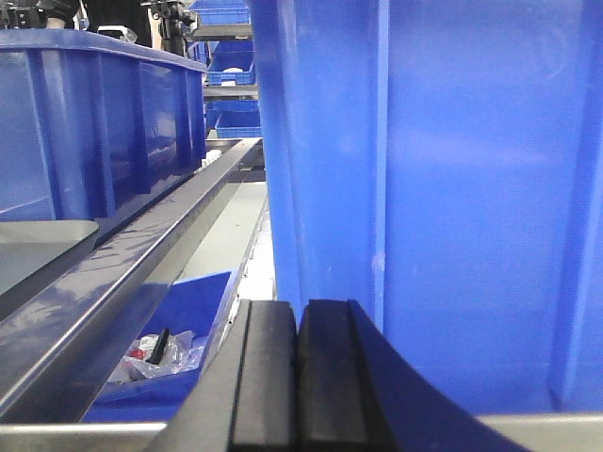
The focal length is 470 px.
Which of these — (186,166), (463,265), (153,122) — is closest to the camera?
(463,265)

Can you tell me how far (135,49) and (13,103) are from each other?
144mm

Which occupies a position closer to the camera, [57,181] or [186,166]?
[57,181]

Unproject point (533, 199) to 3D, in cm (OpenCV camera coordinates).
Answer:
(8.6, -0.4, 17.5)

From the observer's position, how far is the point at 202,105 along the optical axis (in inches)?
31.23

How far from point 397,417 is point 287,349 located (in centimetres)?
2.7

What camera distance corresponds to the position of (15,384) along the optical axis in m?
0.19

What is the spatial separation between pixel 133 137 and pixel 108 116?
0.07m

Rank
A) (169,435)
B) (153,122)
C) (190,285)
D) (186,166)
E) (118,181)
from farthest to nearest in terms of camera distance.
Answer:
1. (190,285)
2. (186,166)
3. (153,122)
4. (118,181)
5. (169,435)

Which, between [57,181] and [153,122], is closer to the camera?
[57,181]

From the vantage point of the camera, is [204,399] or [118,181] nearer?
[204,399]

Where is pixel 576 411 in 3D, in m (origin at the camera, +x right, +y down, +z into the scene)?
(0.113, 0.083, 0.193)

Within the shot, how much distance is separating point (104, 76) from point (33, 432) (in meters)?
0.32

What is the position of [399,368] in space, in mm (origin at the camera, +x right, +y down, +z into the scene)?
(17, 29, 84)

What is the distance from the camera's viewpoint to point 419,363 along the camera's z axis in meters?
0.21

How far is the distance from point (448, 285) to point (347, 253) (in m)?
0.04

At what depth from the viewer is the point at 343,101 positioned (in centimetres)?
16.9

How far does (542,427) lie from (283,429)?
15.9 cm

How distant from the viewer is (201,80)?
77.7 centimetres

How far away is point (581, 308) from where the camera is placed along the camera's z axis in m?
0.18

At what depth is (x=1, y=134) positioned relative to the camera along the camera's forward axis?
14.83 inches

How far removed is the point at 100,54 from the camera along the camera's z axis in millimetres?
396

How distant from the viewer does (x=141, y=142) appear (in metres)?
0.51
